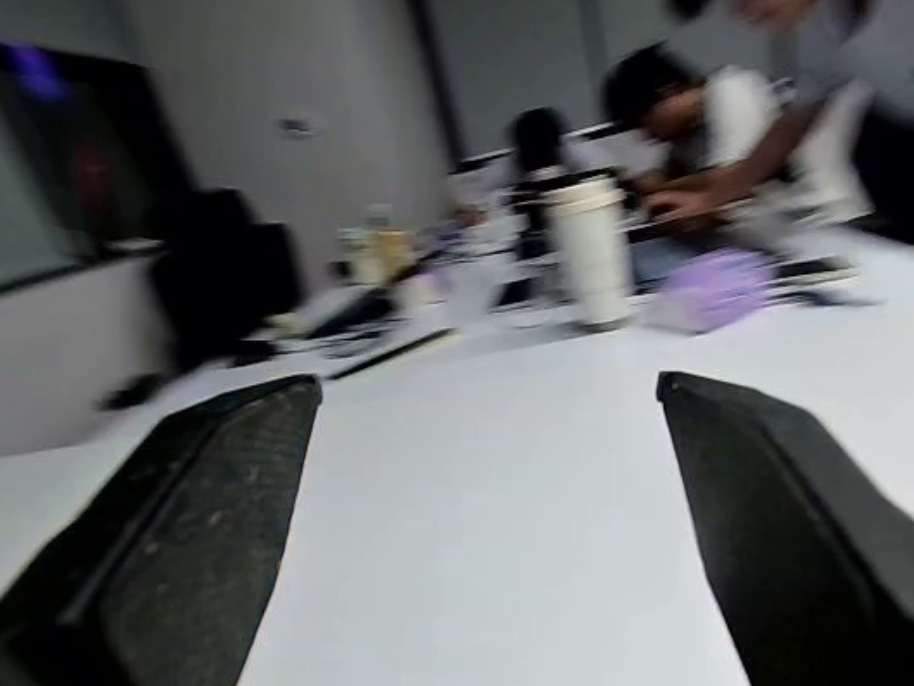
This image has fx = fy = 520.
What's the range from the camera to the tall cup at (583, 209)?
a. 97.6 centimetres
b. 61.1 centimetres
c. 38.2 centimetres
b.
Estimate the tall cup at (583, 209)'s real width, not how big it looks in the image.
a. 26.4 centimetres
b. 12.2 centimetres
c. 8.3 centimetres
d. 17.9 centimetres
c.
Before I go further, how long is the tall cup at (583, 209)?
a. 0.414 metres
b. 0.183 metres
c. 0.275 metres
b.
